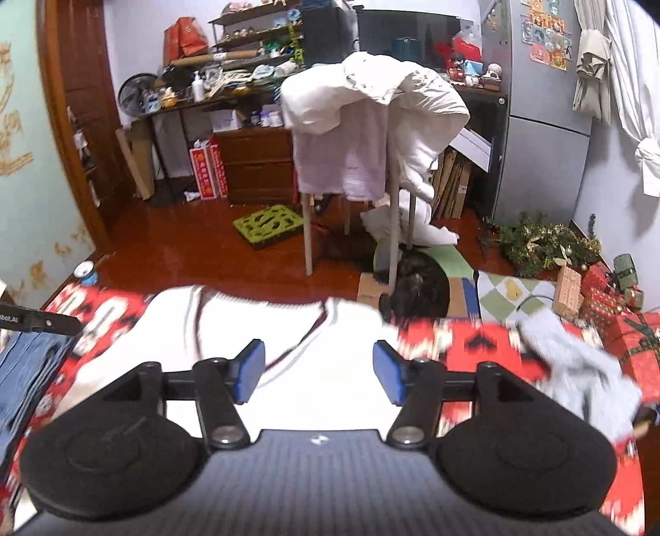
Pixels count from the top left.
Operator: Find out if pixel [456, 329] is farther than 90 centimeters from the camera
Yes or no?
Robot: no
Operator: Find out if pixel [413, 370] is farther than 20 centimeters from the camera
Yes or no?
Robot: no
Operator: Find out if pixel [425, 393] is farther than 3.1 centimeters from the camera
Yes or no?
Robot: yes
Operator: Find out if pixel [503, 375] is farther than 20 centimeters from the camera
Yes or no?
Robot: no
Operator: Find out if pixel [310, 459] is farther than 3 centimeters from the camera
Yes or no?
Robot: yes
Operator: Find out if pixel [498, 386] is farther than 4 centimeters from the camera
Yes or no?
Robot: yes
